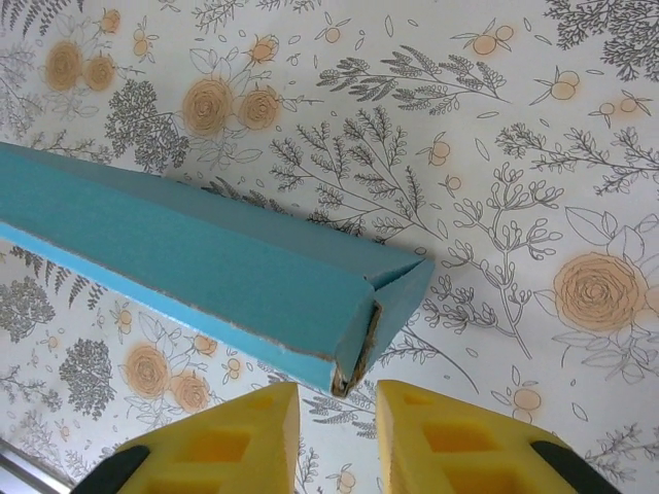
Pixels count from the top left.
Depth ordering question: pixel (164, 63) in front of pixel (221, 298) relative to the camera? True or false?
Answer: False
What is the depth value of pixel (390, 435)? Roughly is fine.
Answer: 8 cm
How far away from the viewer does pixel (465, 218) sit? Roughly is fine.
Answer: 22 cm
